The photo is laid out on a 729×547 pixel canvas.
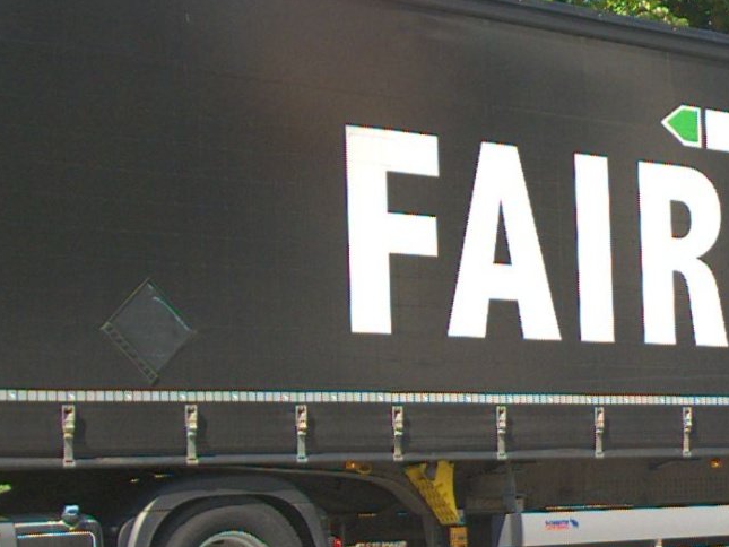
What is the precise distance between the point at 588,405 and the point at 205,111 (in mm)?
3126

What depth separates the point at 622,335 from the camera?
1214cm

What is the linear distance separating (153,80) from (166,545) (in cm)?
243

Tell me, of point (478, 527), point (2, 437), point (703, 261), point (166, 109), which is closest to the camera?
point (2, 437)

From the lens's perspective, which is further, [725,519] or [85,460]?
[725,519]

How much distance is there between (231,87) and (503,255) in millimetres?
2079

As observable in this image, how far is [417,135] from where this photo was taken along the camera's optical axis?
11.5m

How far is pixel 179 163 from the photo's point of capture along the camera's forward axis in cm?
1045

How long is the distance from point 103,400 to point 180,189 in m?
1.20

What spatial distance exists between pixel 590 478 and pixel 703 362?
1102 millimetres

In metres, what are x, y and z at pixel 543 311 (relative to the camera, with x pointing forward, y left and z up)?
(11.82, -1.15, -0.23)

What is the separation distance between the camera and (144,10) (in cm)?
1023

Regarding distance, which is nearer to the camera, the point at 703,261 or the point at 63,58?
the point at 63,58

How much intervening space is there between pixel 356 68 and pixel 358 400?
190 cm

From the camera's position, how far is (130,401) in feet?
33.5

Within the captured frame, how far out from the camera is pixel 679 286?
12.5 meters

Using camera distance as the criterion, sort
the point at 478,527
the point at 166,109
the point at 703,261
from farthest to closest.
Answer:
the point at 703,261 > the point at 478,527 > the point at 166,109

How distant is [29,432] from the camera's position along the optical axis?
389 inches

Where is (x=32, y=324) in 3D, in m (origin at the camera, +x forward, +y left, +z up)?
(9.95, 1.72, -0.27)

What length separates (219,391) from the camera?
34.4 feet

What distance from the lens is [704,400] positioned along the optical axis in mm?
12437

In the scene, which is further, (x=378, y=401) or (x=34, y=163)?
(x=378, y=401)

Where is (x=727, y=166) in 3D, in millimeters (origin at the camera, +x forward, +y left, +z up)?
(12842, -2562, 732)
